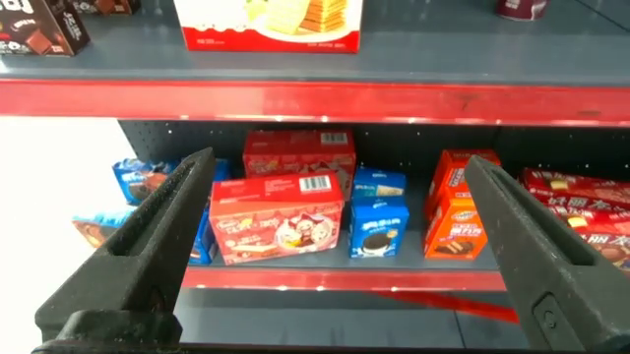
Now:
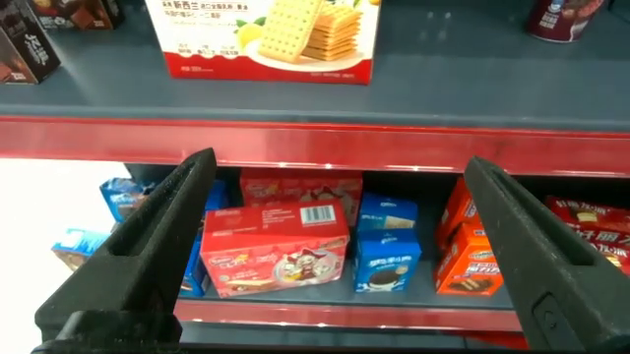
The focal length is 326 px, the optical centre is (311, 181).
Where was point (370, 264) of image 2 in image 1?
[363, 227]
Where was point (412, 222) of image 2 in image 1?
[401, 190]
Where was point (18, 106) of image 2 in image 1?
[58, 73]
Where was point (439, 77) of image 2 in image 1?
[417, 47]
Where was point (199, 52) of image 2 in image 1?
[213, 26]
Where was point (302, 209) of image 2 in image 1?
[301, 179]
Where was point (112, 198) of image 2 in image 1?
[123, 176]
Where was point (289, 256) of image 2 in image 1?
[290, 220]
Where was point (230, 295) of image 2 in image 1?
[235, 262]
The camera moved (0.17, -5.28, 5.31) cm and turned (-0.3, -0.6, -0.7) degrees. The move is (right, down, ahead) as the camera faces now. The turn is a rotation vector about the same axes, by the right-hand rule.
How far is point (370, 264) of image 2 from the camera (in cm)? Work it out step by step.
In image 1: (363, 227)
Lens distortion: small
With the camera's turn undone = (363, 227) rotated by (0.3, 0.6, 0.7) degrees = (366, 226)
Disparity in y = 226 - 264 = -38 px
Pixels from centre = 226 - 181 = 45 px
Depth = (focal length * move down - pixels from centre * move ahead) / disparity = (326 * (-5.28) - 45 * 5.31) / (-38) = (-1721.28 - 238.95) / (-38) = -1960.23 / (-38) = 51.6 cm
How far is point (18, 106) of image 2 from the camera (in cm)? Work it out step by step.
In image 1: (58, 73)
Lens distortion: small
With the camera's turn undone = (58, 73) rotated by (0.3, 0.6, 0.7) degrees = (64, 69)
Disparity in x = 64 - 18 = 46 px
Pixels from centre = 64 - 311 = -247 px
Depth = (focal length * move right - pixels from centre * move ahead) / disparity = (326 * 0.17 - (-247) * 5.31) / 46 = (55.42 - (-1311.57)) / 46 = 1366.99 / 46 = 29.7 cm
